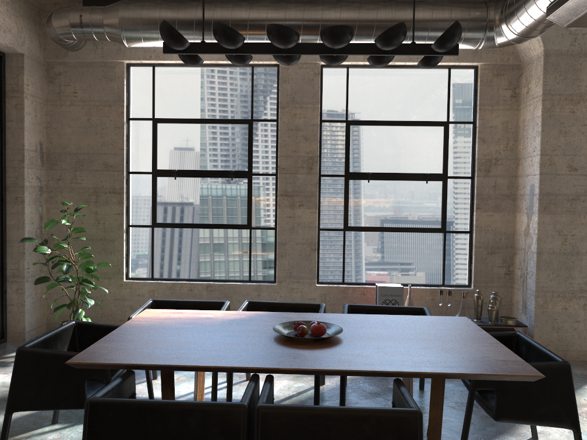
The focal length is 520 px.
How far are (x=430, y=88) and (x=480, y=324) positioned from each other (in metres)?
2.66

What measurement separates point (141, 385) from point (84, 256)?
1776 millimetres

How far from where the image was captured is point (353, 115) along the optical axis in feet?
19.5

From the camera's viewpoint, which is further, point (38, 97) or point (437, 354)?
point (38, 97)

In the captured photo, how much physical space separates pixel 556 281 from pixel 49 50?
6069 millimetres

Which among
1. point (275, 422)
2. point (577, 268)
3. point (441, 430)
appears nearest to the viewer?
point (275, 422)

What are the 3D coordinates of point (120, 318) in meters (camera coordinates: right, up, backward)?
(-2.03, -1.16, -6.04)

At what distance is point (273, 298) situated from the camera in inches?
235

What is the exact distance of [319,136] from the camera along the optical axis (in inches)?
233

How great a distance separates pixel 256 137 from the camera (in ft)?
19.6

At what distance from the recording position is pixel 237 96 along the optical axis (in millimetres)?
5970

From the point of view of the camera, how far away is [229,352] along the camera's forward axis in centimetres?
284

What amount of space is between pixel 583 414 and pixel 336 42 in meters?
3.34

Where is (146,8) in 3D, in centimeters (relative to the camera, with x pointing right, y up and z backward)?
(-147, 212, -517)

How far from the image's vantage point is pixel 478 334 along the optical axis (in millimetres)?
3313

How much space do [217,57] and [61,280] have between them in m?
2.97

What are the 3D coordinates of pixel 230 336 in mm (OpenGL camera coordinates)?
(-386, -716, -3181)

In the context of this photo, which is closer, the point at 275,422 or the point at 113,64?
the point at 275,422

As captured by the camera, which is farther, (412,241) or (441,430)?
(412,241)

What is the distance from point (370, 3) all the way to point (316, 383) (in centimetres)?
366

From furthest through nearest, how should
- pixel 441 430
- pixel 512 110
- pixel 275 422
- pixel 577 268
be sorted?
pixel 512 110, pixel 577 268, pixel 441 430, pixel 275 422

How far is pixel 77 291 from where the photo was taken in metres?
6.05

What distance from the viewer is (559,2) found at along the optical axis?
4004 millimetres
